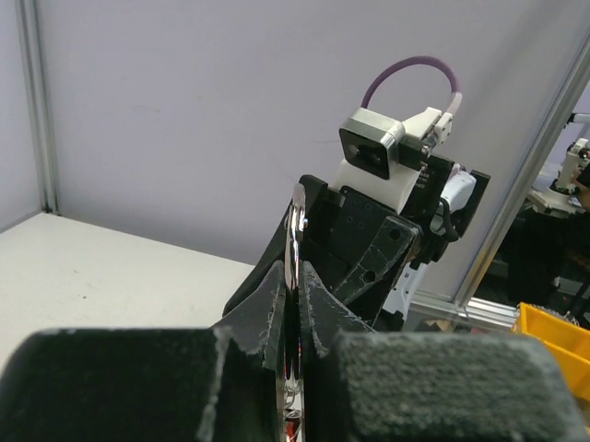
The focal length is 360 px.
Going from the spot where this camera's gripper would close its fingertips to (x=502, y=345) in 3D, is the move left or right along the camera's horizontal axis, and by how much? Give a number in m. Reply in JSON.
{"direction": "right", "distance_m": 0.019}

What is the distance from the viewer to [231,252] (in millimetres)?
874

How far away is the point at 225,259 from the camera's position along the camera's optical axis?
0.819 metres

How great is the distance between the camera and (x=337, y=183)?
0.293 m

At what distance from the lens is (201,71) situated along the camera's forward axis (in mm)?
698

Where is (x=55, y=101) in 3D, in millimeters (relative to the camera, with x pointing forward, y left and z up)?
(778, 522, 268)

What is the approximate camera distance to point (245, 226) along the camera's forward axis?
0.837 meters

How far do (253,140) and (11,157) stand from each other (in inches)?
20.26

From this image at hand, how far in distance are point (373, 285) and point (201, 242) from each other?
26.82 inches

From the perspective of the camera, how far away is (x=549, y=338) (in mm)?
728

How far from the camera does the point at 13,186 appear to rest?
77.7cm

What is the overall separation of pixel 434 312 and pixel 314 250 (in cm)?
64.0

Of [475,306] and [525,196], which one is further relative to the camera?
[475,306]

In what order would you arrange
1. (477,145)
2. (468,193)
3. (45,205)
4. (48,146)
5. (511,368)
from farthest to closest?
(45,205)
(48,146)
(477,145)
(468,193)
(511,368)

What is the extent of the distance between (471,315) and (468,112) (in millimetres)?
455

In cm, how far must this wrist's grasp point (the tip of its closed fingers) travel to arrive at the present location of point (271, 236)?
69.1

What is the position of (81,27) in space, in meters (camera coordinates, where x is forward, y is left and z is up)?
(0.703, 0.421, 0.389)

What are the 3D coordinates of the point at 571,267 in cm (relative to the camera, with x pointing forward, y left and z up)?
(199.6, -154.1, -24.0)

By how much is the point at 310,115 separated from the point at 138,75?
35.7 centimetres

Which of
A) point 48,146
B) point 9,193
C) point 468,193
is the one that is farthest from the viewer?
point 48,146

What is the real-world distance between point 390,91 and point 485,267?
0.449 meters

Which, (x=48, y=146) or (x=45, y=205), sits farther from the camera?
(x=45, y=205)

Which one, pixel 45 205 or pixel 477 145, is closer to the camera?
pixel 477 145

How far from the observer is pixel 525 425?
2.9 cm

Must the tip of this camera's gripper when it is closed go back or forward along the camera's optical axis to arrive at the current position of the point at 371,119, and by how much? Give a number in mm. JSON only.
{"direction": "forward", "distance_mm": 104}

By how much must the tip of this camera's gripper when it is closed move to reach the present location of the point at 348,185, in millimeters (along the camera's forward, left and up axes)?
(138, -42, 49)

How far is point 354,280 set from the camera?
24.3cm
